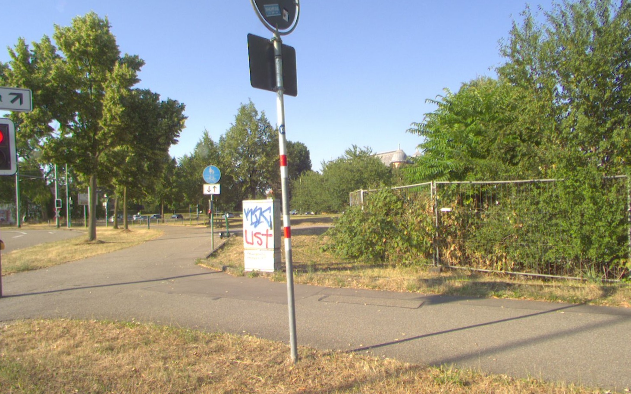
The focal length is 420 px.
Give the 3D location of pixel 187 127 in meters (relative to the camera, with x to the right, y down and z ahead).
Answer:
(-5.43, -2.83, 17.90)

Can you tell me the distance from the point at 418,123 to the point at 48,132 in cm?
1395

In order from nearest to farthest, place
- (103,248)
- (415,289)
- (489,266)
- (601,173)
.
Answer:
(415,289)
(601,173)
(489,266)
(103,248)

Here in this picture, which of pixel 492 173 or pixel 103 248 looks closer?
pixel 492 173

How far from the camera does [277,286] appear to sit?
7.67m

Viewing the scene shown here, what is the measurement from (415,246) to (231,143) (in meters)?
23.1

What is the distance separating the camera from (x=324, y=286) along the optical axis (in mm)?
7563

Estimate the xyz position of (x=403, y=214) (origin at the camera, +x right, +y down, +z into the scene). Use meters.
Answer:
(2.23, 0.44, 10.93)

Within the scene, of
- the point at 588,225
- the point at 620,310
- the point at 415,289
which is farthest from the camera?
the point at 588,225

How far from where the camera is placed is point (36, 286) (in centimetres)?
861

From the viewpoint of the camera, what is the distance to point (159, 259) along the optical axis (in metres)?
12.6

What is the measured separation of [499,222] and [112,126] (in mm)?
14478

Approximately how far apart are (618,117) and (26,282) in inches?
475

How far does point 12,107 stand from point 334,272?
6789 mm

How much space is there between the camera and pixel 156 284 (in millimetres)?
8362

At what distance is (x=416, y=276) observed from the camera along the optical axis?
336 inches

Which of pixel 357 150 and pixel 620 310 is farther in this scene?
pixel 357 150

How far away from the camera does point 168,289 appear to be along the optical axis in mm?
7701

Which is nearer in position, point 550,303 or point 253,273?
point 550,303

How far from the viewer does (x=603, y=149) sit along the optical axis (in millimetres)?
7978

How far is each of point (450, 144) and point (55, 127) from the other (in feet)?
53.1

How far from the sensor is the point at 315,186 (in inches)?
2899

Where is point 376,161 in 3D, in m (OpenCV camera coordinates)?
(8.80, -5.00, 62.68)
